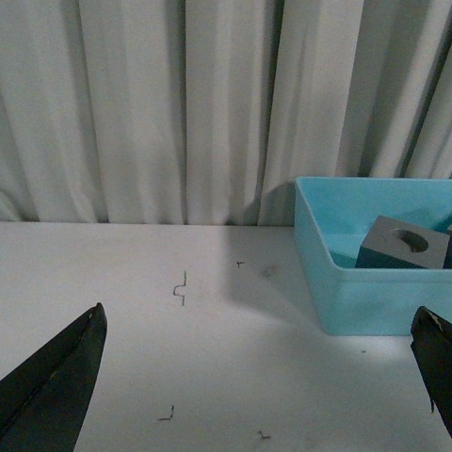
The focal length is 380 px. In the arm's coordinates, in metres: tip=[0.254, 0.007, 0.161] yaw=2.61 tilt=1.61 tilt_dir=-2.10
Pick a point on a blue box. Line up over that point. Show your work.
Blue box: at (406, 297)
Where the gripper would land: below the image
Error right in the image ≈ 0.197 m
Error up in the image ≈ 0.234 m
Image right, in the arm's axes = (cos(yaw), sin(yaw)) = (cos(2.61), sin(2.61)) = (-0.862, 0.507)
Image up, in the arm's axes = (-sin(yaw), cos(yaw)) = (-0.507, -0.862)
Move = error right × image right + error up × image up = 0.197 × (-0.862, 0.507) + 0.234 × (-0.507, -0.862) = (-0.288, -0.102) m
Goal = tip + move = (0.254, 0.007) + (-0.288, -0.102) = (-0.034, -0.095) m
Length of the move = √((-0.288)² + (-0.102)²) = 0.306 m
Lined up already (within 0.02 m)? 0.306 ≥ 0.02, so no
